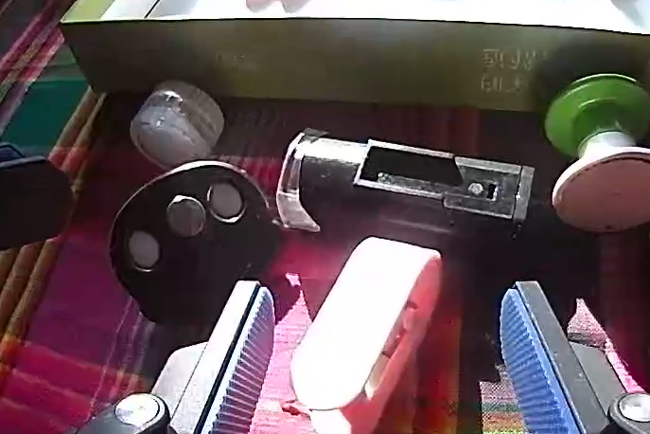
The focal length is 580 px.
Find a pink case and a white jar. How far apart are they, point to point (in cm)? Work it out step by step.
Pink case: pixel (377, 339), depth ≈ 11.6 cm
White jar: pixel (176, 121), depth ≈ 16.8 cm
Gap in the image plane ≈ 7.7 cm
Depth gap = 16.8 − 11.6 = 5.2 cm
Straight-line distance = √(gap in the image plane² + depth gap²) = √(7.7² + 5.2²) = 9.3 cm
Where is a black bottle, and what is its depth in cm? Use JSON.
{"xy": [406, 183], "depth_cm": 14.7}
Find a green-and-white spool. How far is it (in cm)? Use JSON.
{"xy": [605, 131], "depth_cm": 14.6}
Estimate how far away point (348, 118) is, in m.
0.193
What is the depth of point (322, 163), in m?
0.153
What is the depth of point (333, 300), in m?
0.124
